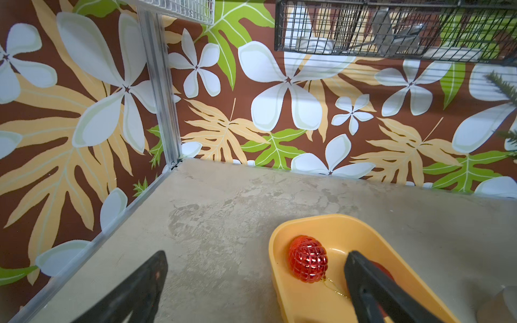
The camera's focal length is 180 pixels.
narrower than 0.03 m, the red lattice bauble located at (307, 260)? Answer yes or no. No.
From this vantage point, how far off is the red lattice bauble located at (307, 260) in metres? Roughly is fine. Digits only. 0.24
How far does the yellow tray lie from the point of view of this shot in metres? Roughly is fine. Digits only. 0.24
